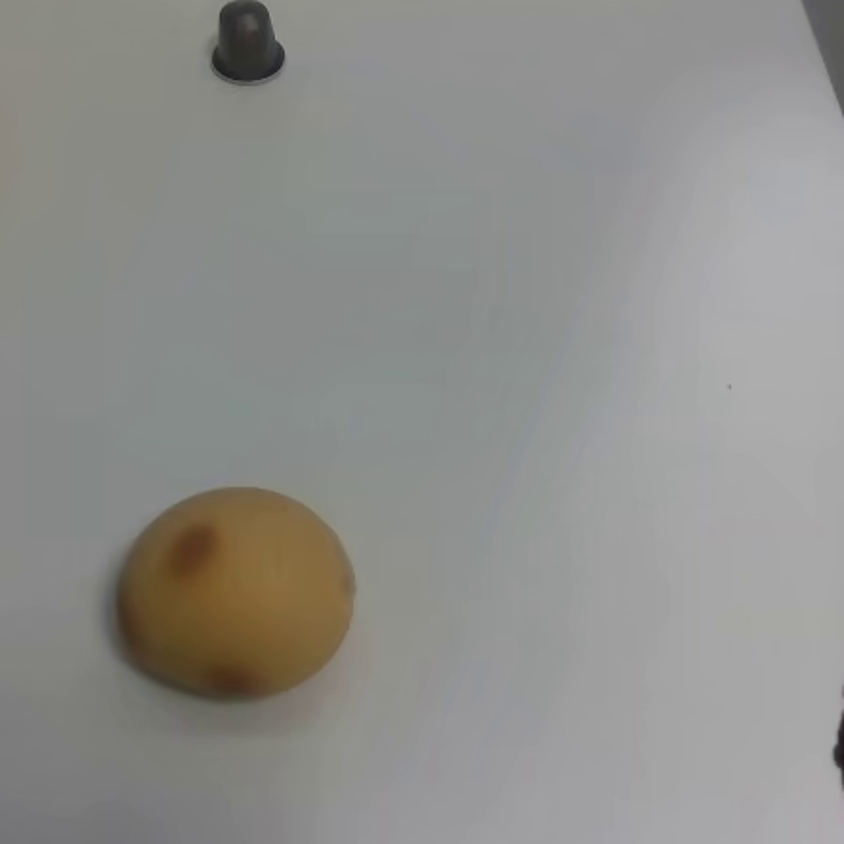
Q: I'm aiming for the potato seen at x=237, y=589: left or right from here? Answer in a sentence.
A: For alignment with the potato seen at x=237, y=589, the direction of travel is left.
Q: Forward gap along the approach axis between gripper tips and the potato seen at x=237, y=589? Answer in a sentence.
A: For the fingertips to be even with the potato seen at x=237, y=589, the arm must advance 0.199 m.
